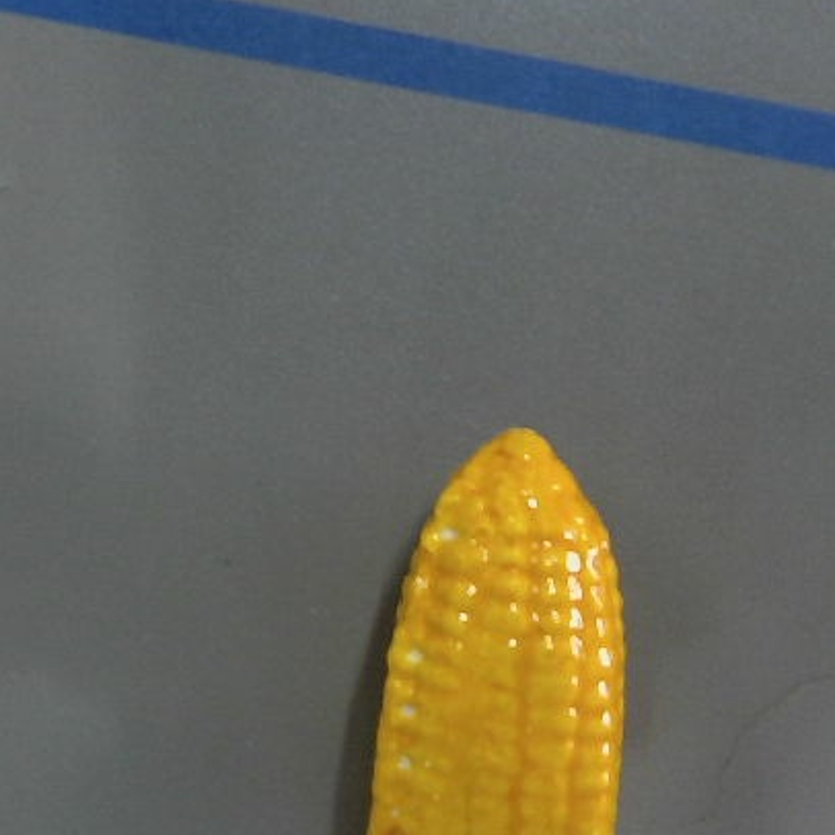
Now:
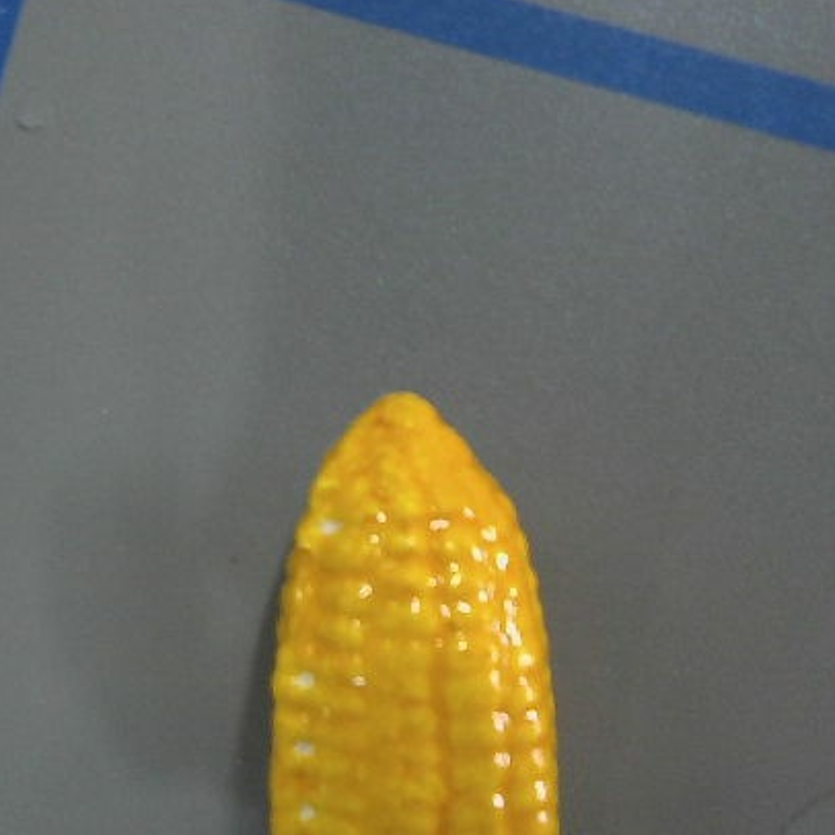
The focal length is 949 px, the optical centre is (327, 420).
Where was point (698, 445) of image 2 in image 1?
[625, 417]
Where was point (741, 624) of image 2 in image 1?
[678, 569]
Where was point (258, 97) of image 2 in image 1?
[206, 144]
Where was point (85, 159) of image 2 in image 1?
[52, 213]
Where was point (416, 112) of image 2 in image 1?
[350, 145]
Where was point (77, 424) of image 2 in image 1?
[68, 456]
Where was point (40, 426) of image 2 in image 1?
[34, 461]
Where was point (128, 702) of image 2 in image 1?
[142, 704]
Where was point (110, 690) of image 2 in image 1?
[124, 695]
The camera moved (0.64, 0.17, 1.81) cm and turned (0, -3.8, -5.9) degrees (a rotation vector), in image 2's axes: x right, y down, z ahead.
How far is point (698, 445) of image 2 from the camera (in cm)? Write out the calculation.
In image 1: (625, 417)
Lens distortion: small
Without the rotation = (625, 417) rotated by (0, 3.8, 5.9) degrees = (694, 452)
Shift in y = 452 - 445 = 7 px, too small to triangulate
Depth ≈ 16.2 cm
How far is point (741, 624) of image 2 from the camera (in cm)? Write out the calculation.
In image 1: (678, 569)
Lens distortion: small
Without the rotation = (678, 569) rotated by (0, 3.8, 5.9) degrees = (733, 613)
Shift in y = 613 - 624 = -11 px
Pixels from centre = 613 - 420 = 193 px
Depth = (focal length × move down - pixels from centre × move ahead) / shift = (949 × 0.17 - 193 × 1.81) / (-11) = (161.33 - 349.33) / (-11) = -188 / (-11) = 17.1 cm
